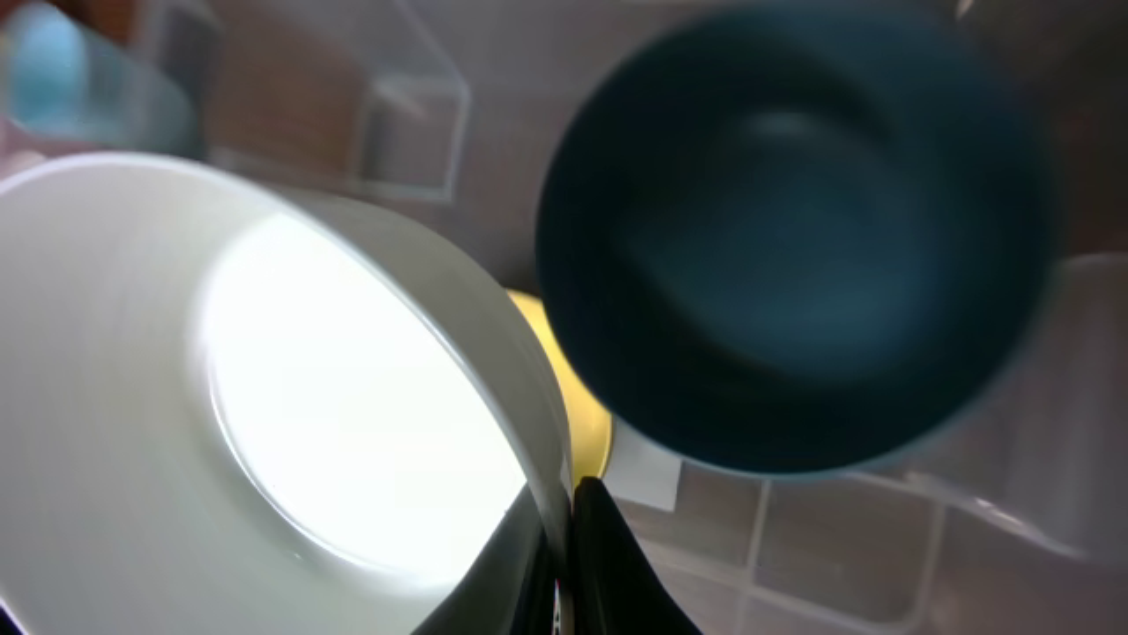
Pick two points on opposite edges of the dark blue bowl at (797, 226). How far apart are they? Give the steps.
Actual size ≈ 16.5 cm
Opposite edges: (611, 409), (975, 62)
Size in the image = √((975 − 611)² + (409 − 62)²) = 503 px
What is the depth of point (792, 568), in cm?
27.3
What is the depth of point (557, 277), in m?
0.222
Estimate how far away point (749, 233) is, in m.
0.255
